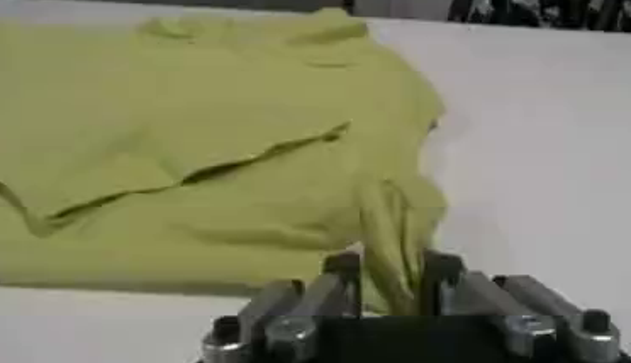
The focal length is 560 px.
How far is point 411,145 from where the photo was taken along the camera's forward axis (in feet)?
1.029

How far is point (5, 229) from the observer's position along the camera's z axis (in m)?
0.272

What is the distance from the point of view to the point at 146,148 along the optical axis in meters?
0.323

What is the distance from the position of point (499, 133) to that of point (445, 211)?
95 mm

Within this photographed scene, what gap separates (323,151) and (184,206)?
0.081 meters

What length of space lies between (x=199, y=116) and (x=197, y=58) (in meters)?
0.101

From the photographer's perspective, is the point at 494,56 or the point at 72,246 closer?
the point at 72,246

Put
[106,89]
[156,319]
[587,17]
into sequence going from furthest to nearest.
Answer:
[587,17] → [106,89] → [156,319]

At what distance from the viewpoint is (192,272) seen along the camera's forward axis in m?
0.239

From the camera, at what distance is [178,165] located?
30.5cm

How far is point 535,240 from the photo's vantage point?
0.807 feet

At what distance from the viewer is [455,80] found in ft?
1.299

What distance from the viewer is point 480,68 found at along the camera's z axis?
0.413 m

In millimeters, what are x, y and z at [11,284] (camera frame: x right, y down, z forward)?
(-123, 41, 246)

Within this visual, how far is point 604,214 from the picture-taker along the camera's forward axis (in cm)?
25.9

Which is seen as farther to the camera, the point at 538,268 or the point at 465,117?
the point at 465,117

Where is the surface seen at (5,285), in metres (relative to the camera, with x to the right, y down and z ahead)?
(-0.124, 0.042, 0.245)

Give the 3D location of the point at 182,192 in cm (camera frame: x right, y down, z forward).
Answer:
(-6.5, 0.5, 28.9)

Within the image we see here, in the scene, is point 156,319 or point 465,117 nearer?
point 156,319

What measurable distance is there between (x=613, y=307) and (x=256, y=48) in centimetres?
33.1

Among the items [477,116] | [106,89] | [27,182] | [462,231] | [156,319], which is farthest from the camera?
[106,89]

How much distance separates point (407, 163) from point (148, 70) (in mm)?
224

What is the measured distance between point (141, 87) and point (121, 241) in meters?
0.171
